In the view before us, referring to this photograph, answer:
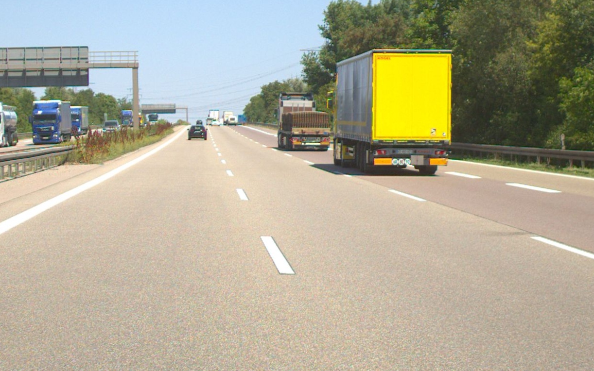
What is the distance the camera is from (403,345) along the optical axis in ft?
38.7

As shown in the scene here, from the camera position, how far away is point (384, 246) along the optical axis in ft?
70.4

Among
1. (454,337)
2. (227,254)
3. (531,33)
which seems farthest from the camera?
(531,33)

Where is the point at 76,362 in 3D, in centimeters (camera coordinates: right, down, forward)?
(-142, 113, 1067)

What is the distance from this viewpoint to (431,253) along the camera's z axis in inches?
803

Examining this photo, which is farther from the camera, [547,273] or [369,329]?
[547,273]

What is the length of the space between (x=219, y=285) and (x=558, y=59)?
189 ft

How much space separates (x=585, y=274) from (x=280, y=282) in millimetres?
3515

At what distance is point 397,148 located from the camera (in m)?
52.4

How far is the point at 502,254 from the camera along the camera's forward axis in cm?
2033

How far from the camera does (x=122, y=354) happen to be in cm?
1112

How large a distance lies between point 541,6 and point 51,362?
70.7 metres

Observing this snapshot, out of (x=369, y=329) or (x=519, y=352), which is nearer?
(x=519, y=352)

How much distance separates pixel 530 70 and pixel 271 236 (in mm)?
56343

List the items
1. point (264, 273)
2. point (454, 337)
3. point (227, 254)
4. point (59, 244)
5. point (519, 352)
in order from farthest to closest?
point (59, 244), point (227, 254), point (264, 273), point (454, 337), point (519, 352)

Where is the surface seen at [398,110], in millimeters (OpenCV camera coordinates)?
(3194, -2336, 52550)

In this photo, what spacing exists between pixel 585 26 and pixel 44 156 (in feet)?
85.8

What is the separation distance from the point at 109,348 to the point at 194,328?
130 centimetres

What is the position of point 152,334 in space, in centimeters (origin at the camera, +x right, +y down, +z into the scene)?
(-106, 109, 1226)

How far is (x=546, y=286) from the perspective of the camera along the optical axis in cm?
1636

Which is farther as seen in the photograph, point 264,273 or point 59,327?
point 264,273

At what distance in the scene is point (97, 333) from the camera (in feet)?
40.1

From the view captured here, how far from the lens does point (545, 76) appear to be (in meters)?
80.0
